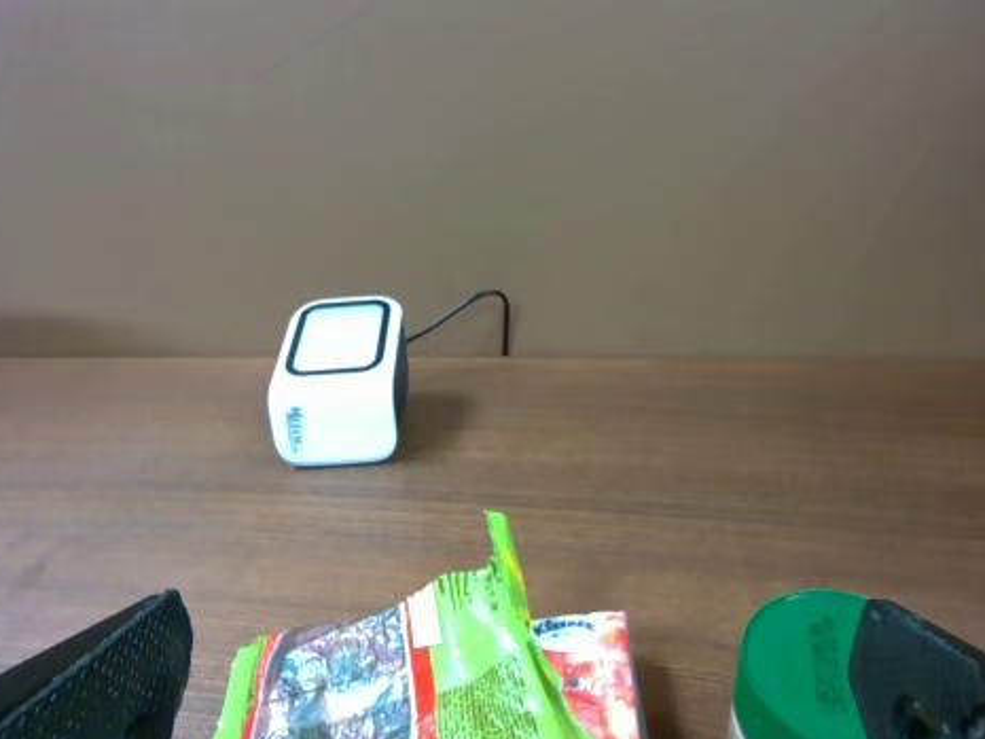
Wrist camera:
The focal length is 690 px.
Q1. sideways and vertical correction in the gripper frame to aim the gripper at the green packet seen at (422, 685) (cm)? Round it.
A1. left 4 cm and down 15 cm

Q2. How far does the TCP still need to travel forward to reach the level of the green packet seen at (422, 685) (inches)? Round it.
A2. 5 in

